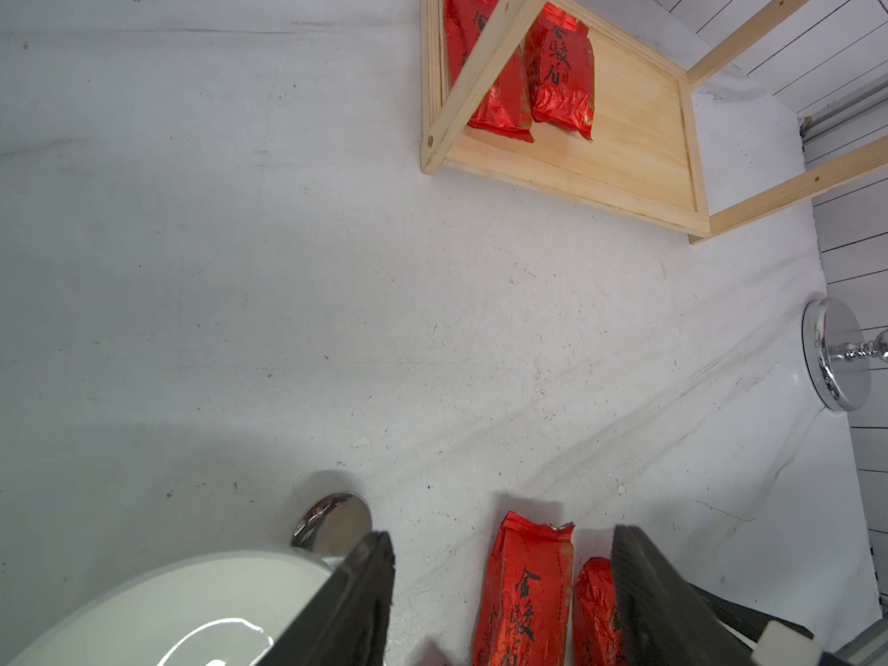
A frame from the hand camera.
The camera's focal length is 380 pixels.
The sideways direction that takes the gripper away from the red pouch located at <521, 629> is left.
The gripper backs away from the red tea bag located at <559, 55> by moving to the left.
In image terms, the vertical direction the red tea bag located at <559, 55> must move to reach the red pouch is down.
